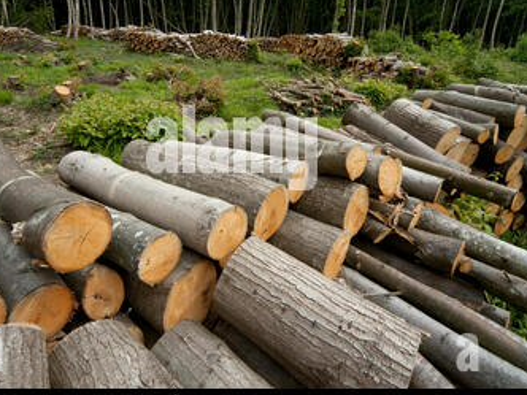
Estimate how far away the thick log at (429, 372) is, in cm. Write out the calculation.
Endpoints: (410, 385), (455, 385)
Actual size: about 26.6 cm
Size in pixels = 455 - 410 = 45 px
Focal length: about 340 px
Depth = focal length * actual size / size in pixels = 340 * 26.6 / 45 = 201.0 cm
